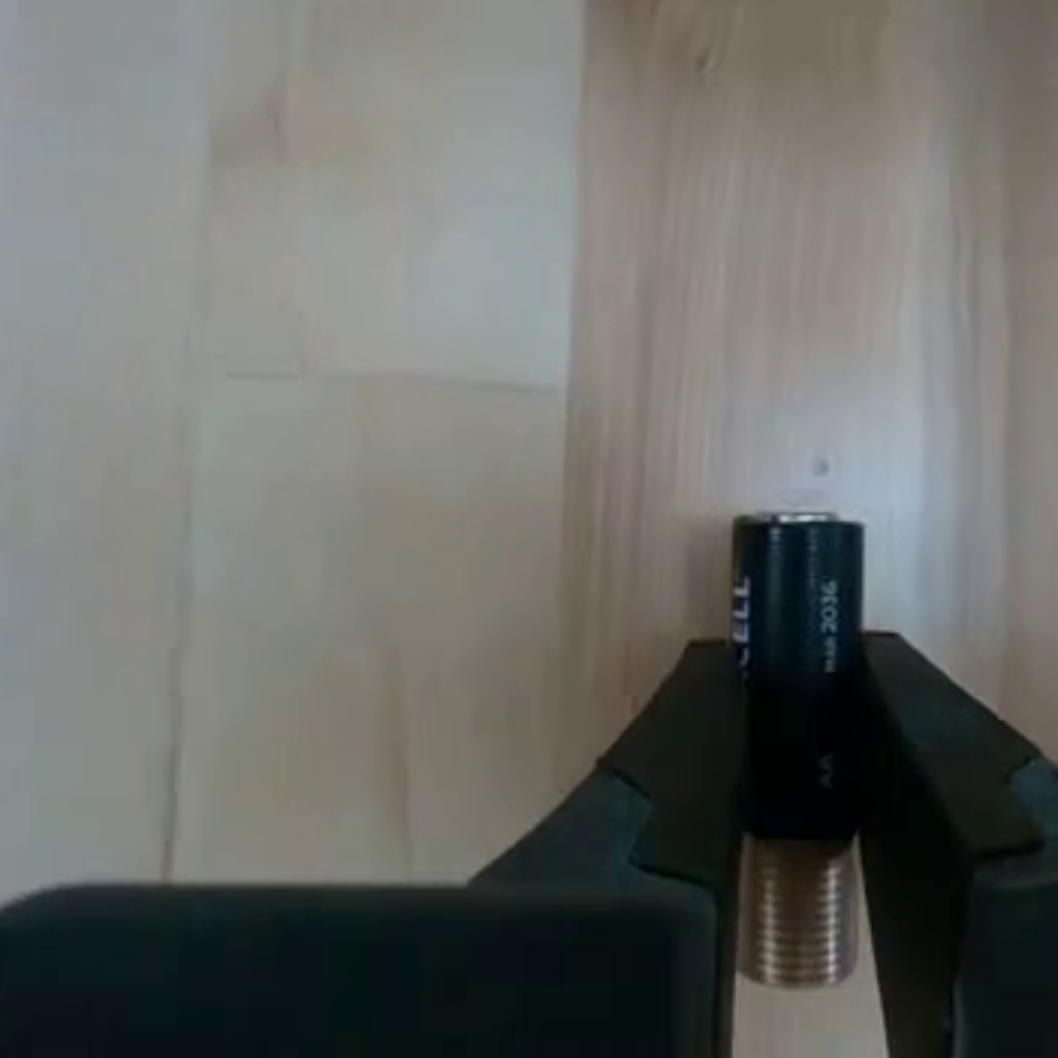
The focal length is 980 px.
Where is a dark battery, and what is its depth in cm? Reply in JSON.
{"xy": [797, 550], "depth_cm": 9.3}
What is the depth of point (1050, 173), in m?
0.119
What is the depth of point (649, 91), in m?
0.116
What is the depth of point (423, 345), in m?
0.113
